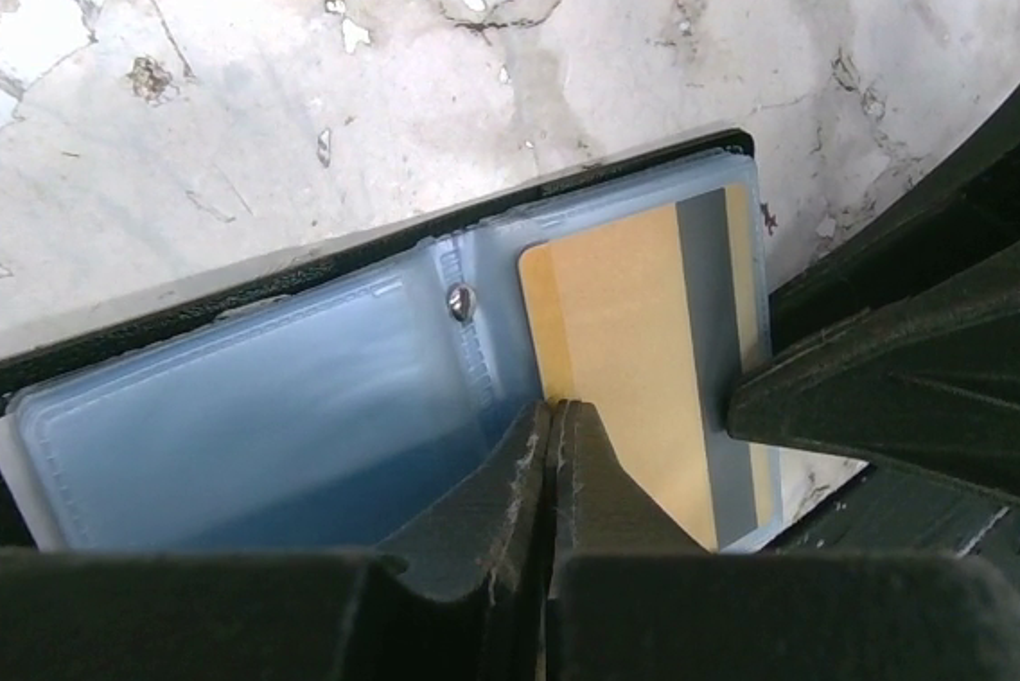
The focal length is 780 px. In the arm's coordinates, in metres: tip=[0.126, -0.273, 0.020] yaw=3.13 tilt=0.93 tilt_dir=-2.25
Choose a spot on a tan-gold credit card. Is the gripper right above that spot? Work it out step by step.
Tan-gold credit card: at (636, 284)
Where the gripper would land: (529, 406)
Error right in the image ≈ 0.017 m
Error up in the image ≈ 0.024 m
Image right, in the arm's axes = (cos(yaw), sin(yaw)) = (cos(3.13), sin(3.13)) = (-1.000, 0.012)
Image up, in the arm's axes = (-sin(yaw), cos(yaw)) = (-0.012, -1.000)
Move = error right × image right + error up × image up = 0.017 × (-1.000, 0.012) + 0.024 × (-0.012, -1.000) = (-0.017, -0.024) m
Goal = tip + move = (0.126, -0.273) + (-0.017, -0.024) = (0.109, -0.297) m
Distance to move = √((-0.017)² + (-0.024)²) = 0.029 m
Lined up (within 0.02 m)? 0.029 ≥ 0.02, so no
